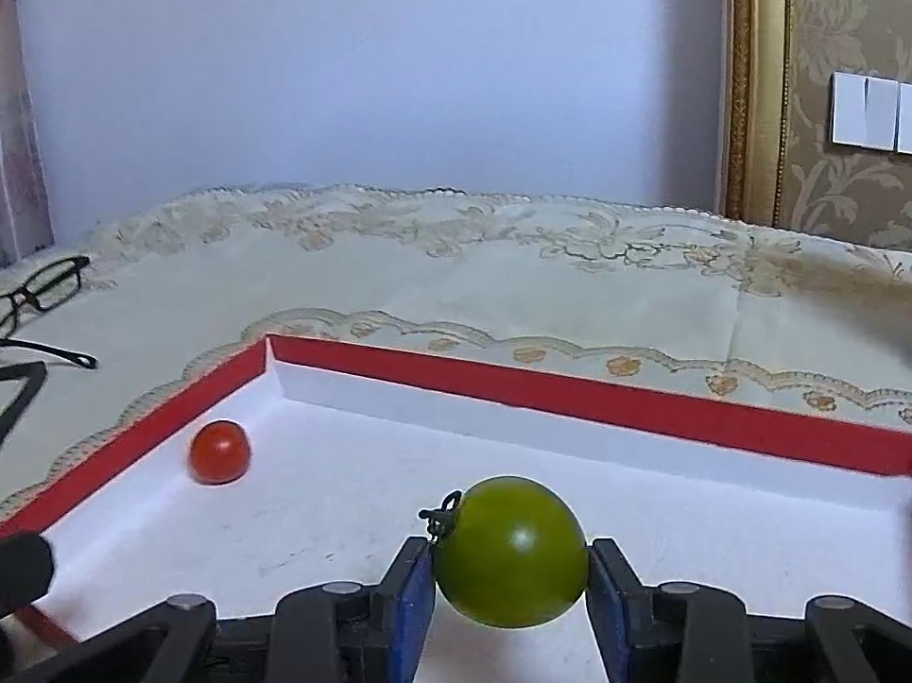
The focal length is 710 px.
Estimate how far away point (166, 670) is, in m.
0.070
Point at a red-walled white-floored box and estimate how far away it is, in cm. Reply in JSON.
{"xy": [777, 508], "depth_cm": 25.8}
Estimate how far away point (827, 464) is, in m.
0.256
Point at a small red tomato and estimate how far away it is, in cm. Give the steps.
Position in the image: (220, 449)
Opposite edges: (220, 420), (220, 484)
Size in pixels = 484 − 420 = 64 px
True size ≈ 2.7 cm
Distance = focal length × true size ÷ size in pixels = 710 × 2.7 ÷ 64 = 30.0 cm
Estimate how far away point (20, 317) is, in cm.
47.5
